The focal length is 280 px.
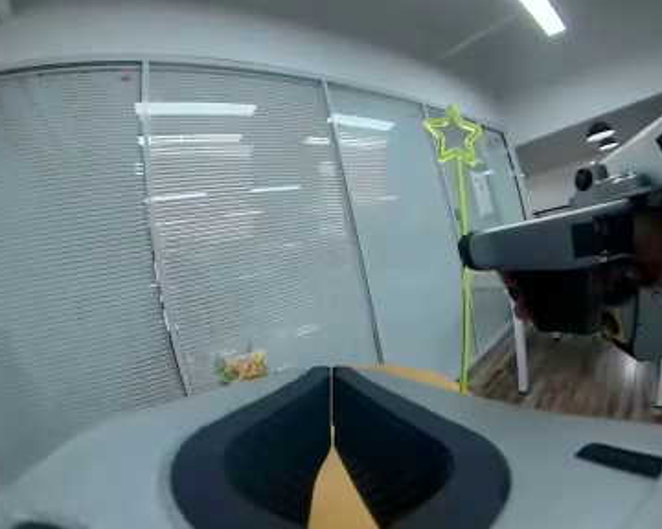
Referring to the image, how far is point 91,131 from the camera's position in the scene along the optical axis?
903 millimetres

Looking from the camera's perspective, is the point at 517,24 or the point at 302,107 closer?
the point at 302,107

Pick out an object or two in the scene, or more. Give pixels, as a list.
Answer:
- star stick (456,138)

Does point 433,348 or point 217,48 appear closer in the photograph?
point 217,48

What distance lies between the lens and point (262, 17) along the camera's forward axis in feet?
4.443

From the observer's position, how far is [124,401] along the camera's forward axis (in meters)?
0.962

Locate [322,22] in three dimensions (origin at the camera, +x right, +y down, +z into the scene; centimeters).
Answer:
(-5.9, -179.1, 161.3)

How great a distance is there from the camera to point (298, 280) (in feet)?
4.664

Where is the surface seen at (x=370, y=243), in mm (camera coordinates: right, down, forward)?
(242, -128, 1679)

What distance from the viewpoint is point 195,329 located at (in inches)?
45.12

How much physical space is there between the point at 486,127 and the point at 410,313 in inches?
100.95

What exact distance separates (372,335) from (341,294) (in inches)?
13.29

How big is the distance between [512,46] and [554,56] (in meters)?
0.567

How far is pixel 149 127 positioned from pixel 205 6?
2.996 feet

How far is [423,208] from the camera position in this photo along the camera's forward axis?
199.2cm

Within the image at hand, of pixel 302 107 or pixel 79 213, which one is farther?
pixel 302 107

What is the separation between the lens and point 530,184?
3775 millimetres

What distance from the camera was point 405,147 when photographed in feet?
6.370
